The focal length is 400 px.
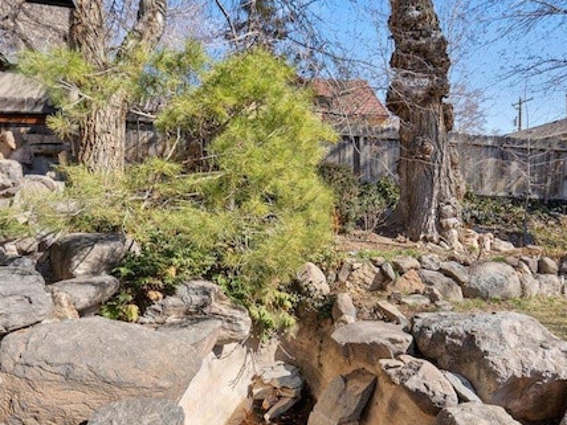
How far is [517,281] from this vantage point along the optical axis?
479 centimetres

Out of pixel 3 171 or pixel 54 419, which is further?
pixel 3 171

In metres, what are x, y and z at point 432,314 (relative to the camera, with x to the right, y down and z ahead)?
(1.24, 0.84, 3.42)

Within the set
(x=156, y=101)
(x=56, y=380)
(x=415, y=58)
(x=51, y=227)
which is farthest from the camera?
(x=415, y=58)

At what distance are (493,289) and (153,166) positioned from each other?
3930 mm

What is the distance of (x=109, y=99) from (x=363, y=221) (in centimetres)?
418

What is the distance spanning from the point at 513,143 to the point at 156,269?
778cm

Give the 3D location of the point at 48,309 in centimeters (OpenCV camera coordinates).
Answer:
(-150, 61, 255)

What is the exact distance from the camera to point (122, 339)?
8.02 ft

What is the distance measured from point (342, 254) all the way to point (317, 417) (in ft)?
6.08

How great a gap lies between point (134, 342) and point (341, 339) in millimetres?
1705

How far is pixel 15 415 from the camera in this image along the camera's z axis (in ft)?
7.20

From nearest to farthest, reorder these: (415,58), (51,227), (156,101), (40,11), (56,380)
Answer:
(56,380) < (51,227) < (156,101) < (415,58) < (40,11)

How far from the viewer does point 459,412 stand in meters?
2.27

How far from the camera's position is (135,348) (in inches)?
95.5

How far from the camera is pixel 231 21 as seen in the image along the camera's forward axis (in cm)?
540

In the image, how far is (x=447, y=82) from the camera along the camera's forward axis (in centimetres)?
575

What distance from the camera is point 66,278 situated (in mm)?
3136

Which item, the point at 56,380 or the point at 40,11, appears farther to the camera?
the point at 40,11

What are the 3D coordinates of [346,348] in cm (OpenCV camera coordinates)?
(52, 112, 337)

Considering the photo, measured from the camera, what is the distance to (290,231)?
10.8 feet

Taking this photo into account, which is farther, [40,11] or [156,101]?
[40,11]

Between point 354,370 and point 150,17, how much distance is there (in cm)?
485
